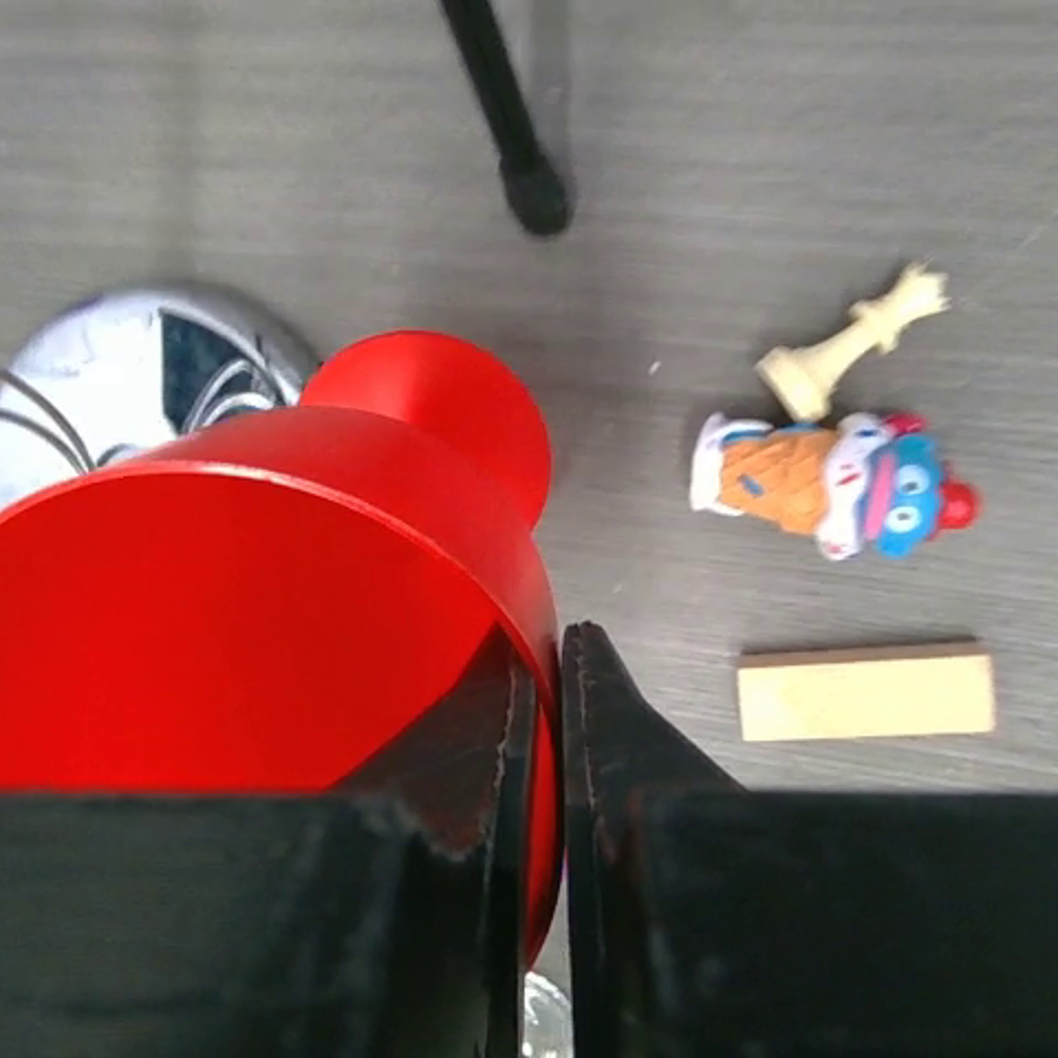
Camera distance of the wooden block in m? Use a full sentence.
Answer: Along the camera's viewing axis, the wooden block is 0.290 meters out.
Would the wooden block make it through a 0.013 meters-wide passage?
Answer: no
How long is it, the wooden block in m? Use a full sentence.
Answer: The estimate for the length of the wooden block is 0.074 meters.
